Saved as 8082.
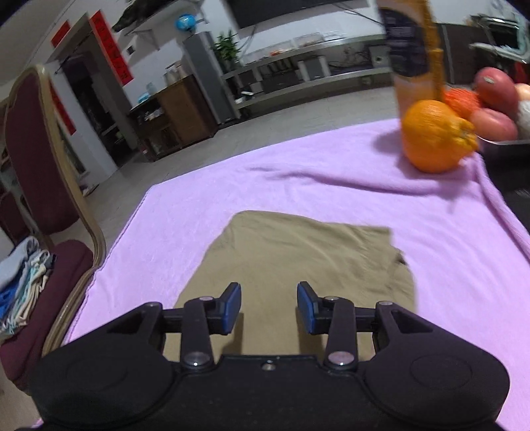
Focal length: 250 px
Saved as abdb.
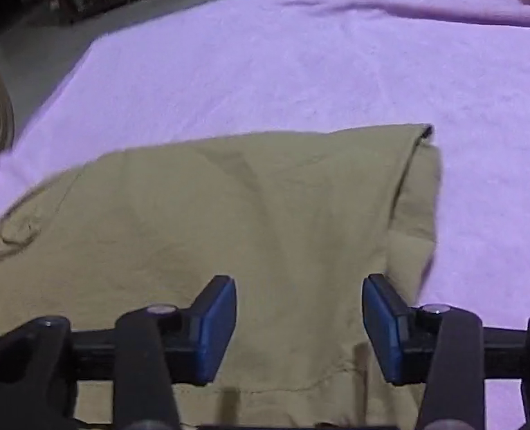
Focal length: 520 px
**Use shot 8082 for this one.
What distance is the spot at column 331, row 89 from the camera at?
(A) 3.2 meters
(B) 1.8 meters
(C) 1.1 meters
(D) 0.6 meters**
(B) 1.8 meters

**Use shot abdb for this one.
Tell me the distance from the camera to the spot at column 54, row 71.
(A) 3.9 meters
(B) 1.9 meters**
(B) 1.9 meters

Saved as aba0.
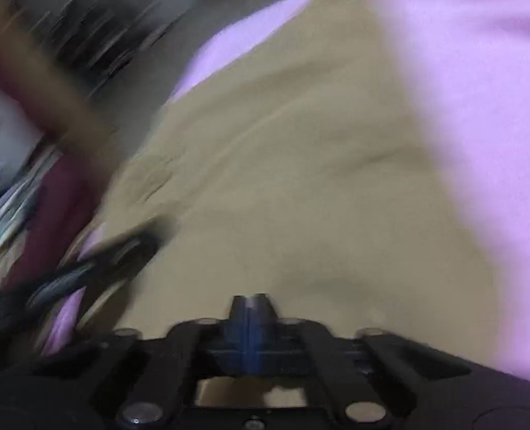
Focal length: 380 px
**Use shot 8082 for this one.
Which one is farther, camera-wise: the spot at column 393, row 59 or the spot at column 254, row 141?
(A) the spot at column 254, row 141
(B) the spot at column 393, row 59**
(A) the spot at column 254, row 141

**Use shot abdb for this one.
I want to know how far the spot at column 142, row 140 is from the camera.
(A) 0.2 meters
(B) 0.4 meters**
(B) 0.4 meters

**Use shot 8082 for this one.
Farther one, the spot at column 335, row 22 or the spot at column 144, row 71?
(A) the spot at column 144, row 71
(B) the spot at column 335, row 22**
(A) the spot at column 144, row 71

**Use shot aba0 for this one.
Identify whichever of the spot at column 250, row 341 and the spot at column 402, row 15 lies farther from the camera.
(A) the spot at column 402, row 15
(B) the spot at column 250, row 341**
(A) the spot at column 402, row 15

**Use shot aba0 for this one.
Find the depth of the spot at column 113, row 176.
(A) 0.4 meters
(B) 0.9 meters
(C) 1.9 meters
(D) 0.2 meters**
(A) 0.4 meters

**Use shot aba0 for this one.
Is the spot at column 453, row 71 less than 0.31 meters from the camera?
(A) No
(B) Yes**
(B) Yes

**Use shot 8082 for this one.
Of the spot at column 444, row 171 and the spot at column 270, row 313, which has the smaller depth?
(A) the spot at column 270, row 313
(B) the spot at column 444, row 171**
(A) the spot at column 270, row 313

